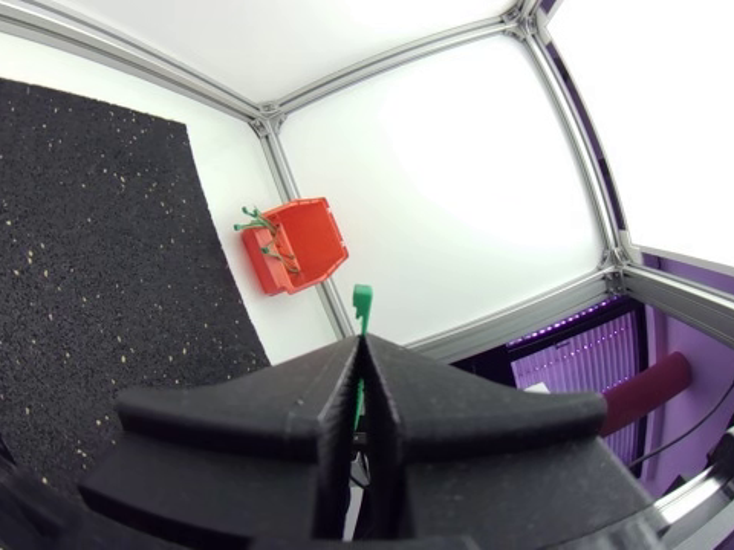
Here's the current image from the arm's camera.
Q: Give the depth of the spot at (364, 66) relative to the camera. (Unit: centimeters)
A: That's 75.0 centimeters.
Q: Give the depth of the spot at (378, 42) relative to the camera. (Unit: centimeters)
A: That's 68.3 centimeters.
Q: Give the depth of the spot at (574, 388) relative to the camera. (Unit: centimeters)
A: That's 253.2 centimeters.
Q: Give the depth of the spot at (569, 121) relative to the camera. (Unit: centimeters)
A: That's 70.7 centimeters.
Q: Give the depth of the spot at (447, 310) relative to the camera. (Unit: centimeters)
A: That's 87.1 centimeters.
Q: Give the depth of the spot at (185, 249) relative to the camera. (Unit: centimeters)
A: That's 41.4 centimeters.
